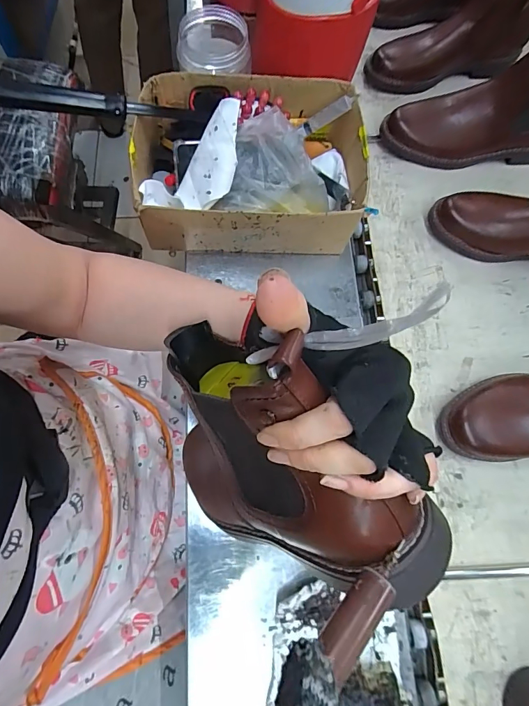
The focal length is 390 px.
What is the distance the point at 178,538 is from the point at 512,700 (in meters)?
0.387

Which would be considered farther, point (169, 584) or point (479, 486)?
point (479, 486)

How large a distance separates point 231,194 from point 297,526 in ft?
1.226

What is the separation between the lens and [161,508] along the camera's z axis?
1.512 feet

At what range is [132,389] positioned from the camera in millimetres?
473

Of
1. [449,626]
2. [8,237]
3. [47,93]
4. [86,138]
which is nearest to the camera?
[8,237]

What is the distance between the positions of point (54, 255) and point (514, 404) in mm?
527

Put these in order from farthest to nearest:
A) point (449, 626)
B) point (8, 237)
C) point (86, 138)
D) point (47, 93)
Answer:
point (86, 138) > point (449, 626) > point (47, 93) > point (8, 237)

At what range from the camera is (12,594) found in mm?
267

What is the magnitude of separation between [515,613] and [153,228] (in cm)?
60.8

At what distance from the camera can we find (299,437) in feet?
0.628

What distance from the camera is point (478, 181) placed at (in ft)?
2.056

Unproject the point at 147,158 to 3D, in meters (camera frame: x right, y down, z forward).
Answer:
(-0.163, -0.269, 0.510)

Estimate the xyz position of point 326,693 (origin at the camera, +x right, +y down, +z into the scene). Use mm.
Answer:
(22, 131, 167)

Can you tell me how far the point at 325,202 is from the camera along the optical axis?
19.58 inches

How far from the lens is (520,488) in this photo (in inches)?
20.86

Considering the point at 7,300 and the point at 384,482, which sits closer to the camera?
the point at 384,482

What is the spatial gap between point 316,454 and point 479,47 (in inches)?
29.18

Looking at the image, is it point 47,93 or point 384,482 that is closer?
point 384,482

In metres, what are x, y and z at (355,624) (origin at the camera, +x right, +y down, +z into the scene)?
(0.041, 0.127, 0.202)

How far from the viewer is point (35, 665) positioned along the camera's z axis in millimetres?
300

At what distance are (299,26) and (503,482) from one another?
1.924ft

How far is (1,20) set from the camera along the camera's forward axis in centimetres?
85.9
